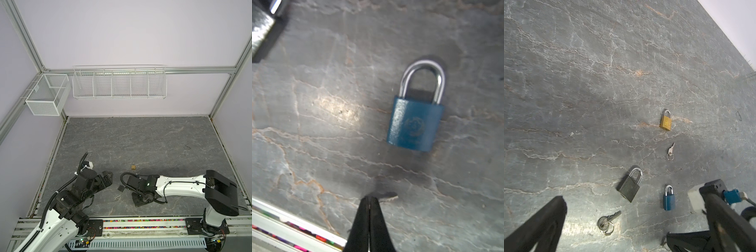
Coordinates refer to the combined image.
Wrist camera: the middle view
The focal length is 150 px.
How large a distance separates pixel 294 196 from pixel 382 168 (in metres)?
0.083

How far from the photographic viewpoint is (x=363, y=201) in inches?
3.49

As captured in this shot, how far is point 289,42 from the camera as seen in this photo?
77mm

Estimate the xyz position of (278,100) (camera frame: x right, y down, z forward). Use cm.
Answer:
(-6.5, -1.6, 9.1)

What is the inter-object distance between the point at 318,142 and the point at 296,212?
0.076 meters

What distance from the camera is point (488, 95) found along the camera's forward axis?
7.7cm

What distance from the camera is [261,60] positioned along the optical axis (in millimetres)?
80

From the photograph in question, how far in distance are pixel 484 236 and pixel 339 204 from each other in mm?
109

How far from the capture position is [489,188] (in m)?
0.096

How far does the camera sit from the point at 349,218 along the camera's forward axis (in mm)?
75

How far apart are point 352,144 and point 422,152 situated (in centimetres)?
4.4

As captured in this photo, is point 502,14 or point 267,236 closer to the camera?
point 502,14

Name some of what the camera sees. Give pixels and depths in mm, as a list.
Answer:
- blue padlock (414, 123): 76 mm
- small grey key (389, 198): 109 mm

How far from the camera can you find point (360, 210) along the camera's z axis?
0.266 feet

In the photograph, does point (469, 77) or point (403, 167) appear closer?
point (469, 77)

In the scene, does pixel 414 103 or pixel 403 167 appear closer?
pixel 414 103

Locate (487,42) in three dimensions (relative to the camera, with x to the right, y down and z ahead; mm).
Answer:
(49, -36, 69)

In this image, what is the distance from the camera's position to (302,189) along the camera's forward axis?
117 mm
